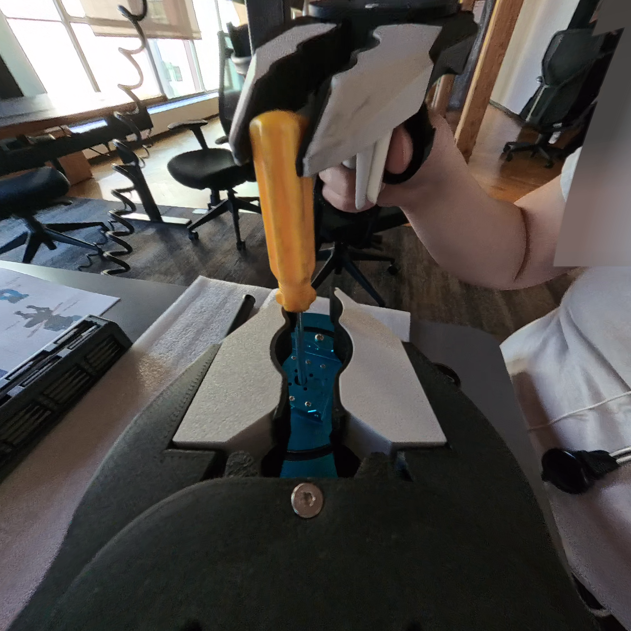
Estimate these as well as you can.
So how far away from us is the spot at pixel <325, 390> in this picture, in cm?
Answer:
15.9 cm
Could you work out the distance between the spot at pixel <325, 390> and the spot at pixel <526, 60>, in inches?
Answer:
247.7 in
